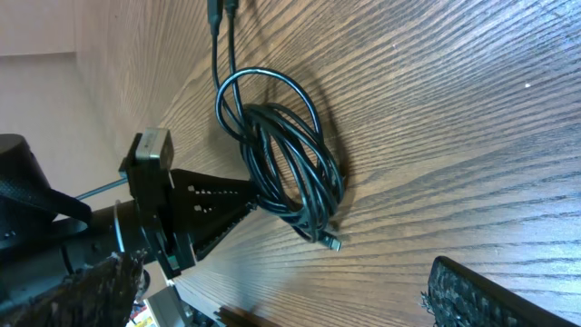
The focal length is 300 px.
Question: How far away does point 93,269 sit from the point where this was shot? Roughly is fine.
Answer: 8 centimeters

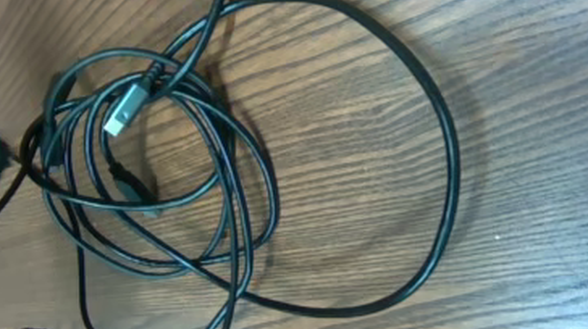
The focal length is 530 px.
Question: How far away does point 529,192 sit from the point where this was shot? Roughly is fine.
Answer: 21 centimeters

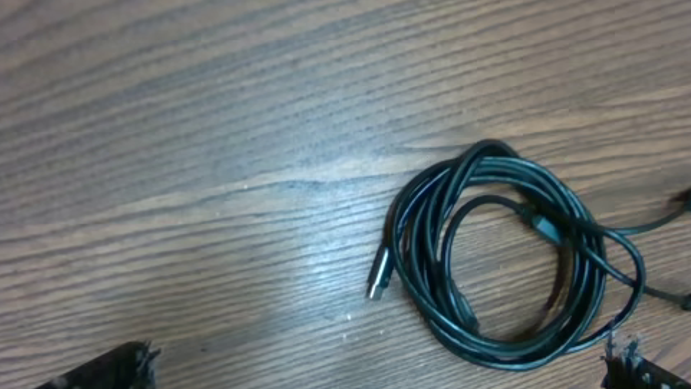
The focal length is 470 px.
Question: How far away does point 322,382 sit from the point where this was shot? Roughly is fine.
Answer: 24 centimeters

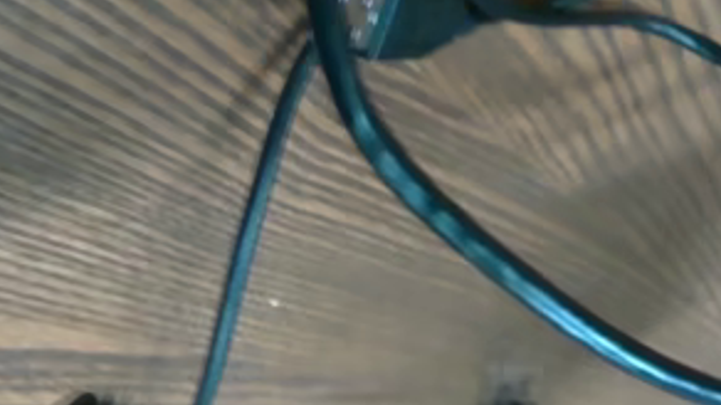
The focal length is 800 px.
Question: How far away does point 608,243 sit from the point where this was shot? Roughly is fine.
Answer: 30 centimeters

